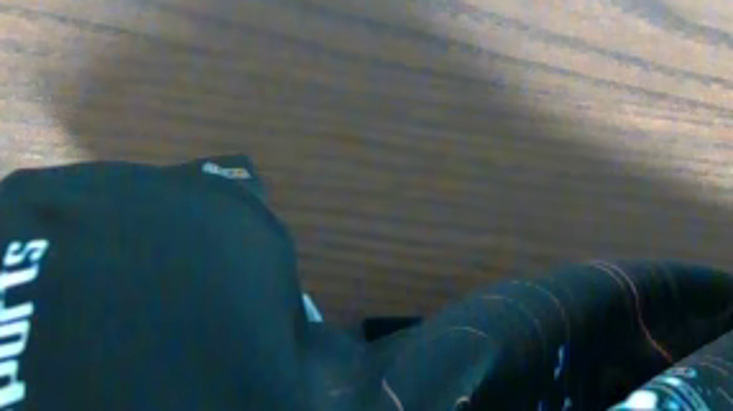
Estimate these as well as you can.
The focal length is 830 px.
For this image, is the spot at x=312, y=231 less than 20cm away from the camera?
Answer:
no
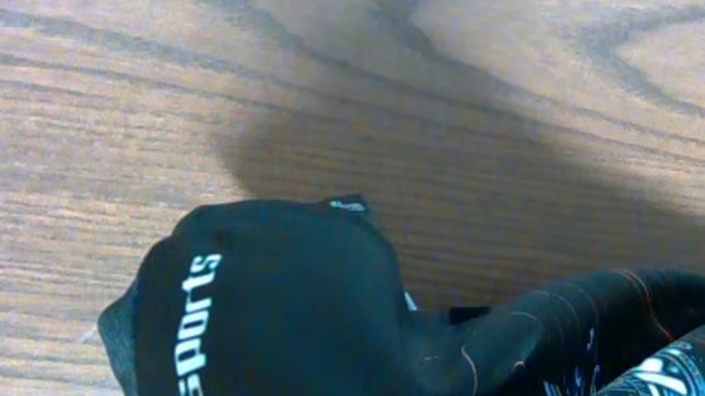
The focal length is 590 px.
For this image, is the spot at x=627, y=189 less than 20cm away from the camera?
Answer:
no
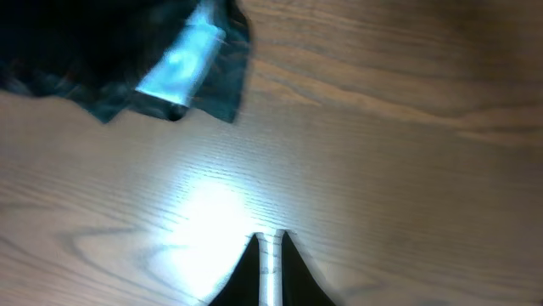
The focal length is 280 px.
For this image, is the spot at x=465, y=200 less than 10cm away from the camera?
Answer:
no
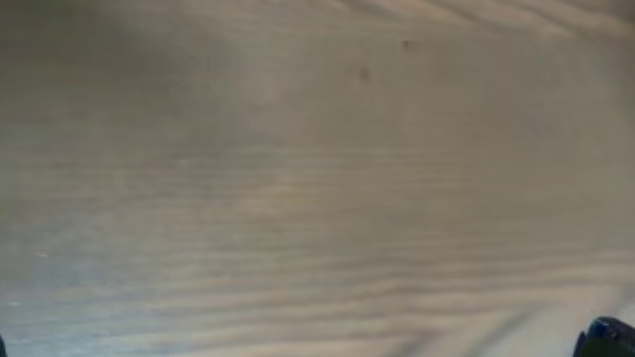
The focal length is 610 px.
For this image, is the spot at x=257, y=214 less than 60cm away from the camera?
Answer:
yes
